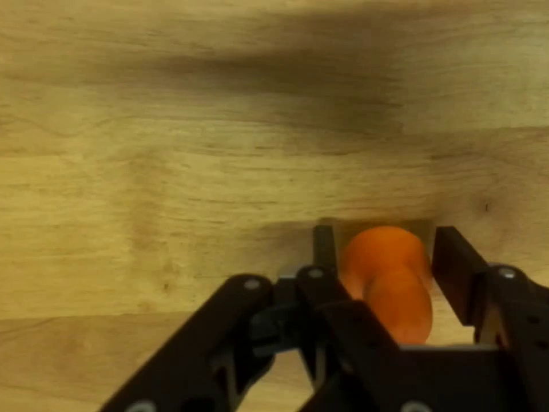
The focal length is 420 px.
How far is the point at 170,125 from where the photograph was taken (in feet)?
0.529

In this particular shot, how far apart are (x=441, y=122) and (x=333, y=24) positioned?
5.3 centimetres

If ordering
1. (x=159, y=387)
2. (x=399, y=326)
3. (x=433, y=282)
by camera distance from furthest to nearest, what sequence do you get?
(x=433, y=282) → (x=399, y=326) → (x=159, y=387)

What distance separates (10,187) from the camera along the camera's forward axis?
178mm

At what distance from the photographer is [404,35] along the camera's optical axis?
14.2 centimetres

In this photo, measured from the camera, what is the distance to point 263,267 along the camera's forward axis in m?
0.180

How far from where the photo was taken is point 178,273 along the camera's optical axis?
185mm

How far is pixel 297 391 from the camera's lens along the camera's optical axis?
8.00 inches

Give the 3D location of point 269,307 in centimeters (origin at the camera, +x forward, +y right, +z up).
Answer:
(11.5, -0.1, -2.8)

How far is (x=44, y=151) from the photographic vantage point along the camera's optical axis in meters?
0.170

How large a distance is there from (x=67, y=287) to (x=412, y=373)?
16.6 cm

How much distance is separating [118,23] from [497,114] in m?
0.139

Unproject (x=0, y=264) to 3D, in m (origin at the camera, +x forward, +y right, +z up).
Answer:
(0.192, -0.118, -0.025)

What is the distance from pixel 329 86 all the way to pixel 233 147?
4.3cm

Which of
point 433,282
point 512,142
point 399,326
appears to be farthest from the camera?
point 433,282

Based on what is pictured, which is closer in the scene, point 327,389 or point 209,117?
point 327,389

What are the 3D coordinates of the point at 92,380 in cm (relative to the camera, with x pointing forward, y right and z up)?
(21.2, -8.8, -8.5)

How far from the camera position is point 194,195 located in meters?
0.171

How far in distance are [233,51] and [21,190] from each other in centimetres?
10.3

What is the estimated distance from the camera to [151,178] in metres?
0.170

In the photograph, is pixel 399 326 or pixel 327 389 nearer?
pixel 327 389

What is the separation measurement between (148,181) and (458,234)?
0.120 meters

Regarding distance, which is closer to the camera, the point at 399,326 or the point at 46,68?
the point at 399,326
